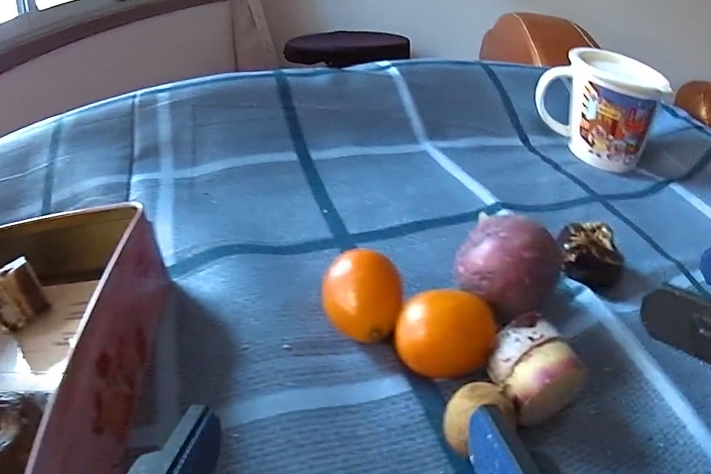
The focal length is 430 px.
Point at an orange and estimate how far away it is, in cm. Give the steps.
Pixel: (362, 289)
Opposite edges: (347, 335), (376, 252)
Size in the image = sqrt((376 - 347)^2 + (335 - 252)^2) = 88 px
Actual size ≈ 3.8 cm
Depth = focal length * actual size / size in the image = 430 * 3.8 / 88 = 18.6 cm
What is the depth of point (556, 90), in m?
0.35
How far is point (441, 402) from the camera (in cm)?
16.5
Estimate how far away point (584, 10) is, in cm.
169.1
